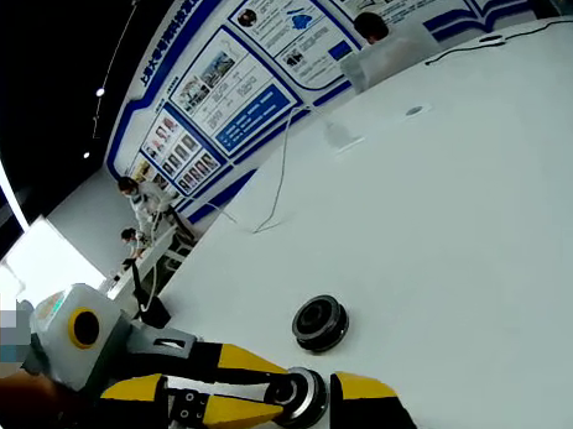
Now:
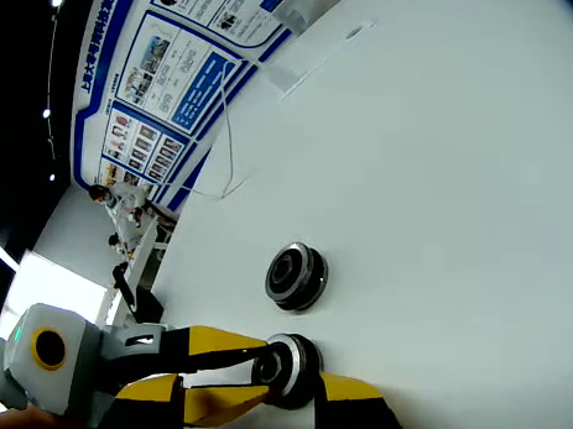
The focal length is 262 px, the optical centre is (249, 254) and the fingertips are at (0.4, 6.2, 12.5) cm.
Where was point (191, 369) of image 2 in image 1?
[211, 379]
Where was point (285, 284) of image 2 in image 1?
[312, 328]
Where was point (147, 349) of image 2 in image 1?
[176, 352]
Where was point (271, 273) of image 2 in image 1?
[300, 316]
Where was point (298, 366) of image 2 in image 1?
[311, 396]
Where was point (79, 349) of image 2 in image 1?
[109, 336]
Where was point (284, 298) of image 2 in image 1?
[307, 339]
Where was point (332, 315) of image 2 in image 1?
[347, 361]
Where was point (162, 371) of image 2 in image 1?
[181, 375]
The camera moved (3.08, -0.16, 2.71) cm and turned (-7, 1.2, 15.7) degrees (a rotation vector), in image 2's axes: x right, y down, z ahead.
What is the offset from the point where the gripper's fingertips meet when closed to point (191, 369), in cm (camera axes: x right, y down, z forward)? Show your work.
Same point in image 1: (211, 379)
Lens distortion: too large to triangulate
Estimated depth ≈ 15.0 cm
Right of the camera ≈ -3.6 cm
Down from the camera ≈ 7.2 cm
Offset = (right, down, depth) − fingertips = (-3.6, 7.2, 15.0) − (0.4, 6.2, 12.5) = (-4.0, 1.0, 2.5) cm
Would closing now pinch that exact spot? no
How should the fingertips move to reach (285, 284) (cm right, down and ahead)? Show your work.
Same point in image 1: (312, 328)
Lens distortion: too large to triangulate
Estimated depth ≈ 16.2 cm
Right of the camera = (x − centre x) × depth ÷ focal length = (285 − 249) × 16.2 ÷ 262 = 2.2 cm
Down from the camera = (y − centre y) × depth ÷ focal length = (284 − 254) × 16.2 ÷ 262 = 1.9 cm
Offset = (right, down, depth) − fingertips = (2.2, 1.9, 16.2) − (0.4, 6.2, 12.5) = (1.8, -4.3, 3.7) cm
Would closing now pinch that exact spot? no
